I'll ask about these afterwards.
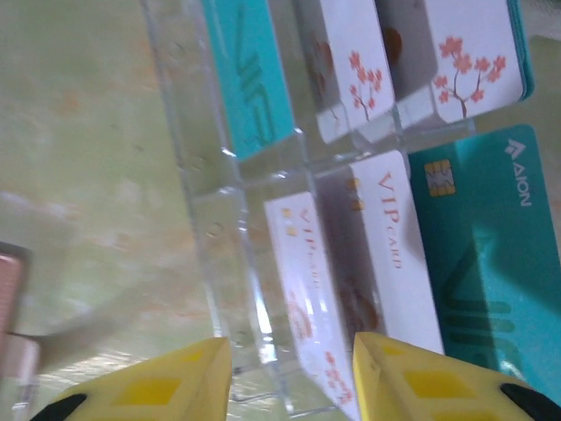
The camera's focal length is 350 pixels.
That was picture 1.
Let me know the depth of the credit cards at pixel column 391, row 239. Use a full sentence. The distance between the lens and the credit cards at pixel column 391, row 239 is 4.4 in.
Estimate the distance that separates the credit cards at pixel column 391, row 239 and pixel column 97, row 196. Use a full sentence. From the credit cards at pixel column 391, row 239 to pixel column 97, row 196 it is 6.1 in.
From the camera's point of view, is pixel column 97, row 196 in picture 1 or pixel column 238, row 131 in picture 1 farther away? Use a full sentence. Of the pair pixel column 238, row 131 in picture 1 and pixel column 97, row 196 in picture 1, the one farther out is pixel column 97, row 196 in picture 1.
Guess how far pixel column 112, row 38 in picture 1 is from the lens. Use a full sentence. Pixel column 112, row 38 in picture 1 has a depth from the camera of 7.4 in.
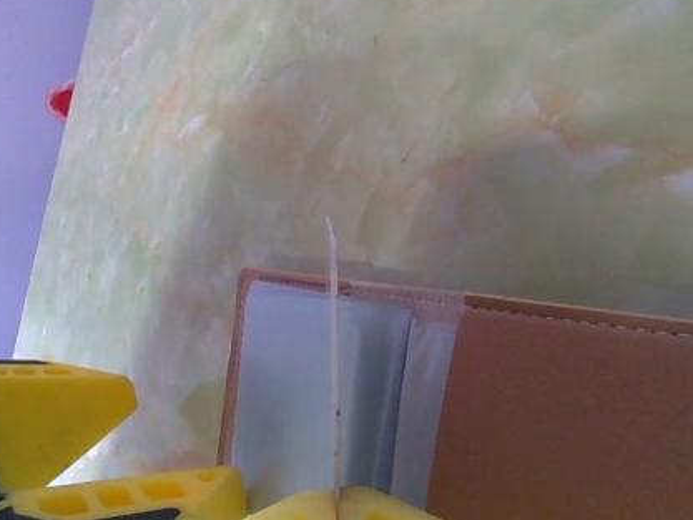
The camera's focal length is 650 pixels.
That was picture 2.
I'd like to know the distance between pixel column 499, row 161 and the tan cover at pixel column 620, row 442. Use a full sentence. Going straight from pixel column 499, row 161 to the tan cover at pixel column 620, row 442 covers 2.5 in.
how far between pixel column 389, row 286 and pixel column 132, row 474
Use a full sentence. The direct distance between pixel column 389, row 286 and pixel column 132, row 474 works out to 7.0 in.
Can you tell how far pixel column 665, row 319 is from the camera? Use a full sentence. In this image, the depth of pixel column 665, row 319 is roughly 4.1 in.
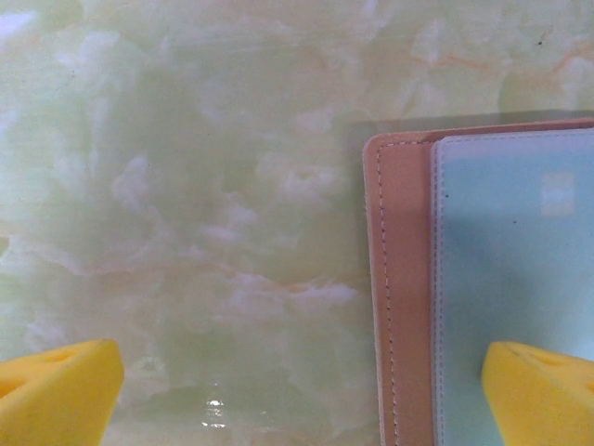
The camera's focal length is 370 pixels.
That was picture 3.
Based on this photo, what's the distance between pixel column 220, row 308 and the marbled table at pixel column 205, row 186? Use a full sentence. The Euclidean distance from pixel column 220, row 308 to the marbled table at pixel column 205, row 186 measures 1.4 in.
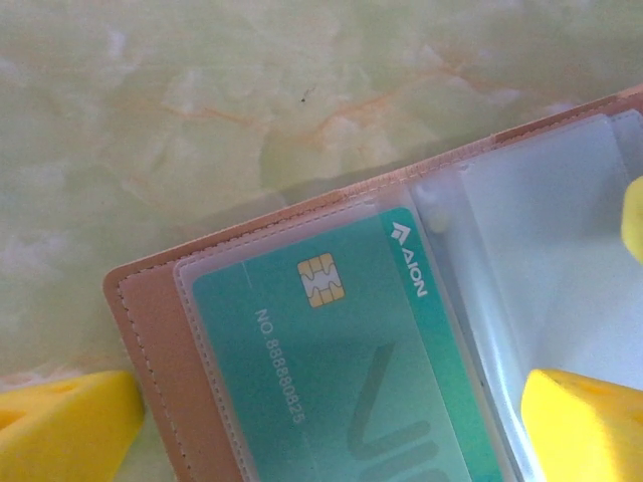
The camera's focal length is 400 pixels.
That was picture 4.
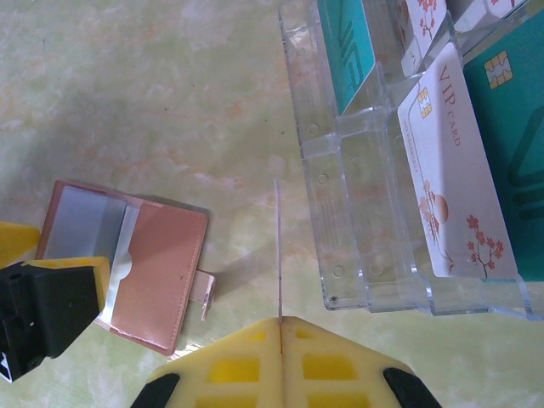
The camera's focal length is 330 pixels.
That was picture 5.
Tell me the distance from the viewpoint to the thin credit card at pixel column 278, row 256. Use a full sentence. The thin credit card at pixel column 278, row 256 sits 8.9 in from the camera.
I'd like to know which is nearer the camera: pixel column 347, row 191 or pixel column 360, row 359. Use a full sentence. Of pixel column 360, row 359 and pixel column 347, row 191, the one nearer the lens is pixel column 360, row 359.
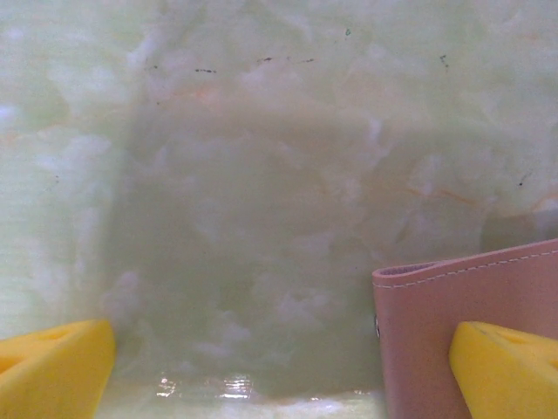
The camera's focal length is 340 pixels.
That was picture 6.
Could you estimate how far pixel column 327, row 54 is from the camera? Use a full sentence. Measured from the camera, pixel column 327, row 54 is 3.7 in away.
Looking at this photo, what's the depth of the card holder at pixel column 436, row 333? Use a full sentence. The depth of the card holder at pixel column 436, row 333 is 3.5 in.
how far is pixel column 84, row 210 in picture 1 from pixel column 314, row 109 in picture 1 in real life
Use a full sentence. The distance separating pixel column 314, row 109 in picture 1 and pixel column 84, row 210 in picture 1 is roughly 5.2 in.
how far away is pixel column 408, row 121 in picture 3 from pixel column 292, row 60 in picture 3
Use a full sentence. A straight line from pixel column 292, row 60 in picture 3 to pixel column 408, row 121 in picture 3 would be 1.4 in long.
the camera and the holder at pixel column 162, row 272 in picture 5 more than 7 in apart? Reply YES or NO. YES
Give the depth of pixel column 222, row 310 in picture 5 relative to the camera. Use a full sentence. The estimated depth of pixel column 222, row 310 in picture 5 from the camera is 9.2 in.
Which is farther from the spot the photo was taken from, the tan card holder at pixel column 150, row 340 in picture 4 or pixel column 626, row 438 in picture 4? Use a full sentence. In terms of distance to the camera, between the tan card holder at pixel column 150, row 340 in picture 4 and pixel column 626, row 438 in picture 4 the larger belongs to the tan card holder at pixel column 150, row 340 in picture 4.
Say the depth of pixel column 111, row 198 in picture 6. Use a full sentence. Pixel column 111, row 198 in picture 6 has a depth from the camera of 3.7 in.
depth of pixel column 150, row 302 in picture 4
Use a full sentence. From where the picture was taken, pixel column 150, row 302 in picture 4 is about 3.5 in away.
